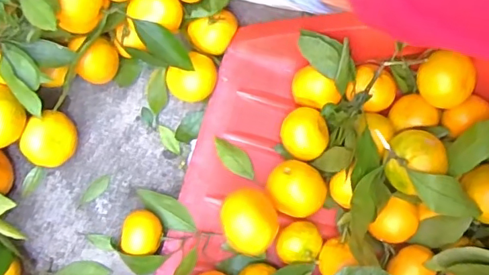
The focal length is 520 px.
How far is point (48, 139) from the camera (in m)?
0.52
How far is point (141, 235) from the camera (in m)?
0.51
